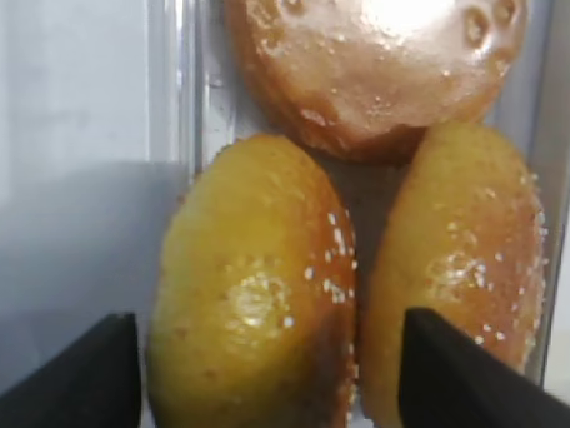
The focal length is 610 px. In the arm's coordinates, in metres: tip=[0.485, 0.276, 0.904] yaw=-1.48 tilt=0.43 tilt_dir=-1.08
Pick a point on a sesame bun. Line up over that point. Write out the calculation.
Sesame bun: at (250, 339)
Going straight down, the gripper lands at: (270, 378)
Offset right in the picture ≈ -0.008 m
Offset up in the picture ≈ 0.013 m
Picture right, in the arm's axes = (cos(yaw), sin(yaw)) = (cos(-1.48), sin(-1.48)) = (0.091, -0.996)
Picture up, in the arm's axes = (-sin(yaw), cos(yaw)) = (0.996, 0.091)
Move = offset right × picture right + offset up × picture up = -0.008 × (0.091, -0.996) + 0.013 × (0.996, 0.091) = (0.012, 0.009) m
New position = tip + move = (0.485, 0.276) + (0.012, 0.009) = (0.497, 0.285) m
Length of the move = √(0.012² + 0.009²) = 0.015 m
Already lined up (within 0.02 m)? 0.015 < 0.02, so yes
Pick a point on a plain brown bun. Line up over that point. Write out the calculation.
Plain brown bun: at (376, 39)
Going straight down, the gripper lands at: (270, 378)
Offset right in the picture ≈ 0.056 m
Offset up in the picture ≈ 0.071 m
Picture right, in the arm's axes = (cos(yaw), sin(yaw)) = (cos(-1.48), sin(-1.48)) = (0.091, -0.996)
Picture up, in the arm's axes = (-sin(yaw), cos(yaw)) = (0.996, 0.091)
Move = offset right × picture right + offset up × picture up = 0.056 × (0.091, -0.996) + 0.071 × (0.996, 0.091) = (0.076, -0.049) m
New position = tip + move = (0.485, 0.276) + (0.076, -0.049) = (0.561, 0.227) m
Length of the move = √(0.076² + (-0.049)²) = 0.090 m
Already lined up (within 0.02 m)? 0.090 ≥ 0.02, so no
